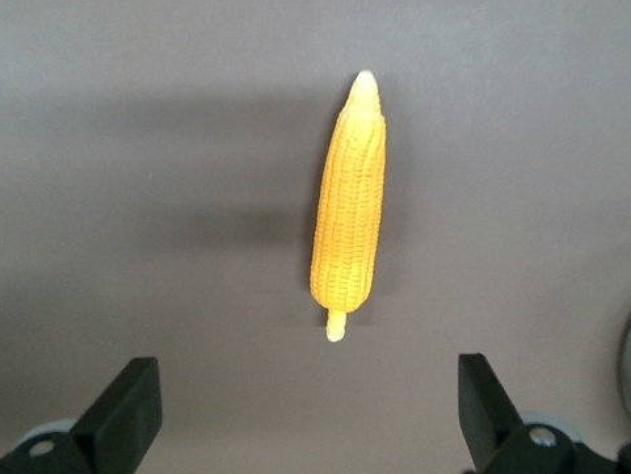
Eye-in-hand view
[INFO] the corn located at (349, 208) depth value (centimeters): 37
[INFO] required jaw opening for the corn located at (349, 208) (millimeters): 49
